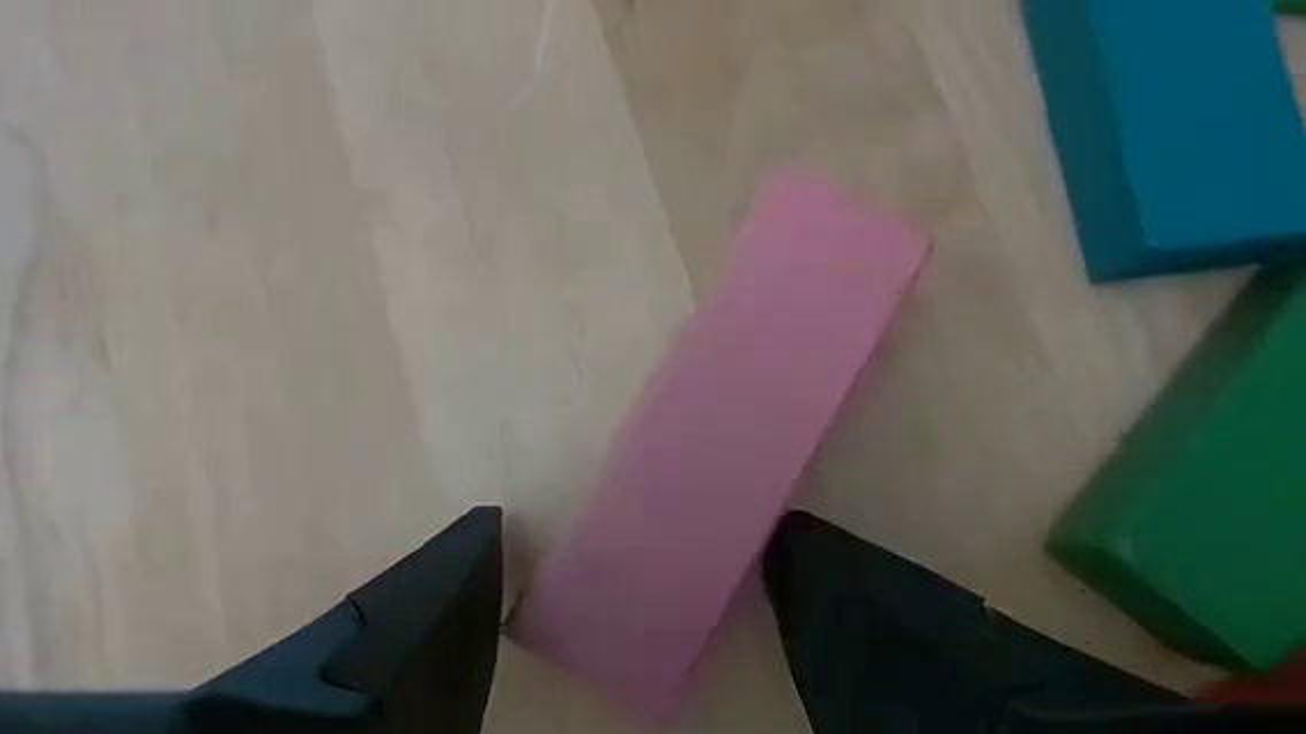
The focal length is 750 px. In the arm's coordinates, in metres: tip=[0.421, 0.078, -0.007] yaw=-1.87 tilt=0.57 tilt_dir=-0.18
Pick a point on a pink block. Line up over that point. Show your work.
Pink block: at (633, 587)
Spot straight below the gripper: (644, 551)
Gap right in the picture ≈ -0.001 m
Gap up in the picture ≈ -0.006 m
Picture right, in the arm's axes = (cos(yaw), sin(yaw)) = (cos(-1.87), sin(-1.87)) = (-0.295, -0.956)
Picture up, in the arm's axes = (-sin(yaw), cos(yaw)) = (0.956, -0.295)
Move = gap right * picture right + gap up * picture up = -0.001 * (-0.295, -0.956) + (-0.006) * (0.956, -0.295) = (-0.005, 0.003) m
New position = tip + move = (0.421, 0.078) + (-0.005, 0.003) = (0.416, 0.081) m
Length of the move = sqrt((-0.005)^2 + 0.003^2) = 0.006 m
Lined up already (within 0.02 m)? 0.006 < 0.02, so yes
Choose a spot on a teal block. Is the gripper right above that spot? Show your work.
Teal block: at (1164, 79)
Spot straight below the gripper: (644, 551)
Gap right in the picture ≈ 0.071 m
Gap up in the picture ≈ 0.059 m
Picture right, in the arm's axes = (cos(yaw), sin(yaw)) = (cos(-1.87), sin(-1.87)) = (-0.295, -0.956)
Picture up, in the arm's axes = (-sin(yaw), cos(yaw)) = (0.956, -0.295)
Move = gap right * picture right + gap up * picture up = 0.071 * (-0.295, -0.956) + 0.059 * (0.956, -0.295) = (0.035, -0.085) m
New position = tip + move = (0.421, 0.078) + (0.035, -0.085) = (0.456, -0.007) m
Length of the move = sqrt(0.035^2 + (-0.085)^2) = 0.092 m
Lined up (within 0.02 m)? 0.092 >= 0.02, so no
